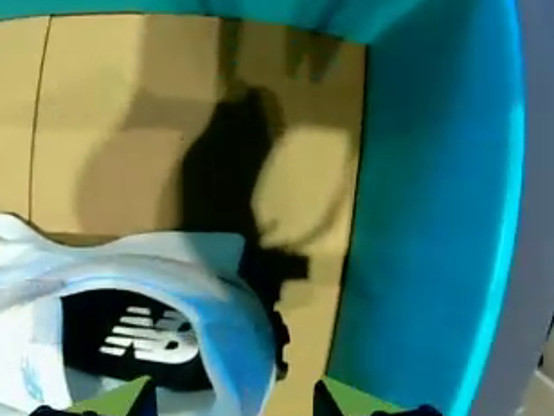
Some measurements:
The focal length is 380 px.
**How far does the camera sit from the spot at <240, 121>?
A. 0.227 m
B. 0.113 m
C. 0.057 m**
A

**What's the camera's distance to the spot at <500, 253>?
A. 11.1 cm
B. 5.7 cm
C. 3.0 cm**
A

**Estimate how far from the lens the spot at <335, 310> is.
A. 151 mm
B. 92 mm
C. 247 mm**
C

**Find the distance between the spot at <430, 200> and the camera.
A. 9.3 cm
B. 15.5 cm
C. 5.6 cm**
B

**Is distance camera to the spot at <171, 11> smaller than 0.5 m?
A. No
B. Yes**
B

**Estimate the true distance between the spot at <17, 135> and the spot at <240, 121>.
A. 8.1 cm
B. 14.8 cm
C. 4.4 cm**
B

